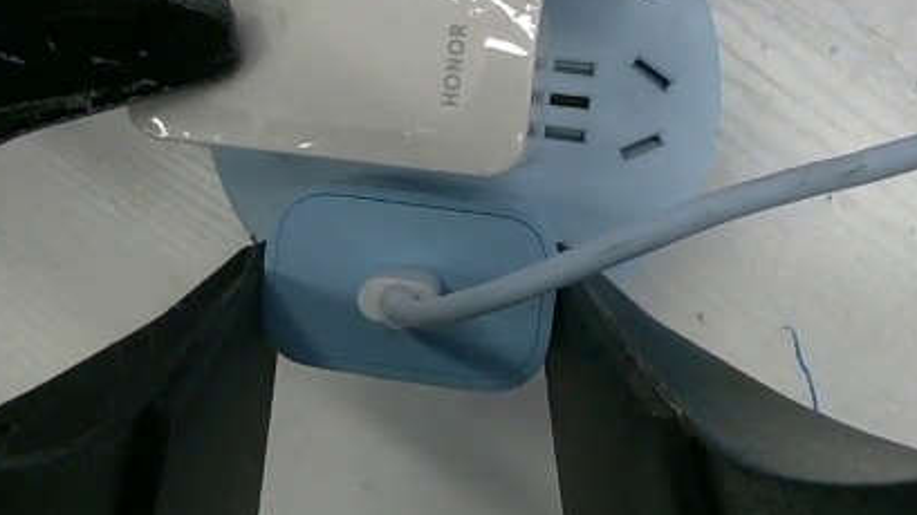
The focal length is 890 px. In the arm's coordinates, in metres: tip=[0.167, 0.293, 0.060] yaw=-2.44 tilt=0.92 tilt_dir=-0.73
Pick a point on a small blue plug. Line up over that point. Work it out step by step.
Small blue plug: at (413, 285)
Where the gripper would land: (411, 269)
Offset right in the picture ≈ 0.005 m
Offset up in the picture ≈ 0.000 m
Picture right, in the arm's axes = (cos(yaw), sin(yaw)) = (cos(-2.44), sin(-2.44)) = (-0.764, -0.645)
Picture up, in the arm's axes = (-sin(yaw), cos(yaw)) = (0.645, -0.764)
Move = offset right · picture right + offset up · picture up = 0.005 · (-0.764, -0.645) + 0.000 · (0.645, -0.764) = (-0.004, -0.003) m
Target = tip + move = (0.167, 0.293) + (-0.004, -0.003) = (0.163, 0.290) m
Distance to move = √((-0.004)² + (-0.003)²) = 0.005 m
Already lined up (within 0.02 m)? 0.005 < 0.02, so yes
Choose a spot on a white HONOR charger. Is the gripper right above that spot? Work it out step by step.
White HONOR charger: at (380, 72)
Where the gripper would land: (411, 269)
Offset right in the picture ≈ 0.002 m
Offset up in the picture ≈ 0.029 m
Picture right, in the arm's axes = (cos(yaw), sin(yaw)) = (cos(-2.44), sin(-2.44)) = (-0.764, -0.645)
Picture up, in the arm's axes = (-sin(yaw), cos(yaw)) = (0.645, -0.764)
Move = offset right · picture right + offset up · picture up = 0.002 · (-0.764, -0.645) + 0.029 · (0.645, -0.764) = (0.017, -0.023) m
Target = tip + move = (0.167, 0.293) + (0.017, -0.023) = (0.184, 0.270) m
Distance to move = √(0.017² + (-0.023)²) = 0.029 m
Lined up (within 0.02 m)? 0.029 ≥ 0.02, so no
